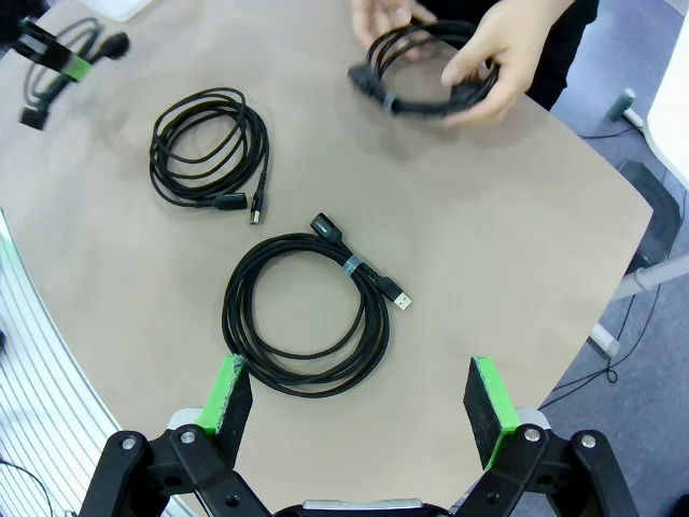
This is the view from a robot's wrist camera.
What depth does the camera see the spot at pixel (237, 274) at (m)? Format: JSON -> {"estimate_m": 0.37}
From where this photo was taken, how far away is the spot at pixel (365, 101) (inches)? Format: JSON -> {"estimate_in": 16}
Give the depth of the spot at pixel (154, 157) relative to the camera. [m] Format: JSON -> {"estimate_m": 0.41}
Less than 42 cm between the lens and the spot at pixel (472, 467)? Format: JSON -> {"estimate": true}
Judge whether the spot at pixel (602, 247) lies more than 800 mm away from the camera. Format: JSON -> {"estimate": false}
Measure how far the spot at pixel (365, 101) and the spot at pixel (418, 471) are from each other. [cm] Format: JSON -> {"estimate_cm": 39}
